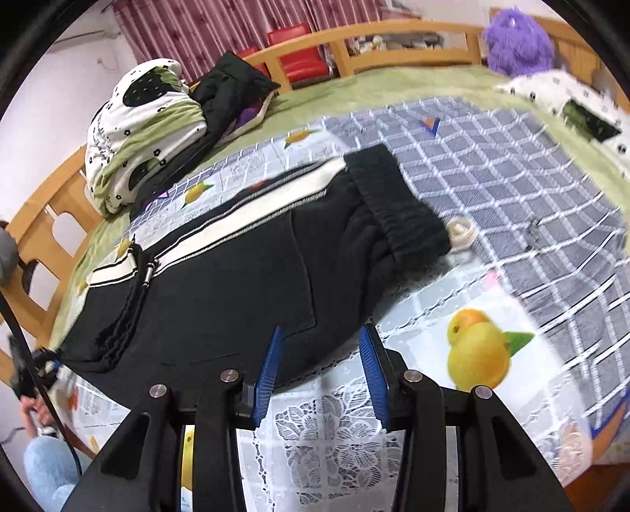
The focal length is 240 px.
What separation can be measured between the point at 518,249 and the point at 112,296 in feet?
1.791

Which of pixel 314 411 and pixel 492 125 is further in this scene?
pixel 492 125

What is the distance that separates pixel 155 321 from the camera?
0.806ft

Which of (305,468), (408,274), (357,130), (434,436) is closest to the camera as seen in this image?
(434,436)

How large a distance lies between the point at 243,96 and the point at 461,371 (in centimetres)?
84.4

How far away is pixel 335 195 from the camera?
24.4cm

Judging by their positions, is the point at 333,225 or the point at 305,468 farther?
the point at 333,225

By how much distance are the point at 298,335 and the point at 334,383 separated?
4.6cm

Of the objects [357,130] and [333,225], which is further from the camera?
[357,130]

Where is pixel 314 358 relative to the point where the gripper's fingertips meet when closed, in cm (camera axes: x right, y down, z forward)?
(-0.5, 2.9, 3.9)

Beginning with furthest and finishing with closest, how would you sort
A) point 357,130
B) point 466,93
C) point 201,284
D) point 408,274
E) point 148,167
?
point 148,167 → point 466,93 → point 357,130 → point 201,284 → point 408,274

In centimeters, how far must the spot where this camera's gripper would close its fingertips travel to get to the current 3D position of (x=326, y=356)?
4.9

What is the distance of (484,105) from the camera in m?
0.396

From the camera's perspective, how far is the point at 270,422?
157 millimetres

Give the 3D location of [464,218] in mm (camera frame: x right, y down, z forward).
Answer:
(149, -51, 216)

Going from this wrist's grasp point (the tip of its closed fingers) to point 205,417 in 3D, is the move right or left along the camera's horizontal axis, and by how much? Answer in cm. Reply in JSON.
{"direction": "left", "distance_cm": 3.4}

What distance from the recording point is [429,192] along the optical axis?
256mm

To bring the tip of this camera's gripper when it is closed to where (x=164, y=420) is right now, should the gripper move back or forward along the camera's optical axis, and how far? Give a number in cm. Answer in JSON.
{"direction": "back", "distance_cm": 7.8}

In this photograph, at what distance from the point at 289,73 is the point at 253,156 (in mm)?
1414

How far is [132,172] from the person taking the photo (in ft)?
1.837

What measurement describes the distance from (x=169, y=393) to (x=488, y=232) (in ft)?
0.879

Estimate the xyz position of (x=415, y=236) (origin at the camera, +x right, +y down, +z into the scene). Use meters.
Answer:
(0.076, -0.025, 0.182)

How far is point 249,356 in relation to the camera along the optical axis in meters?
0.187

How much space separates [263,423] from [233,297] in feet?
0.403

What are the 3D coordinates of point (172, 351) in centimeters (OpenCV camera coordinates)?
(-15.6, 8.8, 21.2)

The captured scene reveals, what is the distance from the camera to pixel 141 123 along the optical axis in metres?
0.480

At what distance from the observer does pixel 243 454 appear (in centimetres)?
14.3
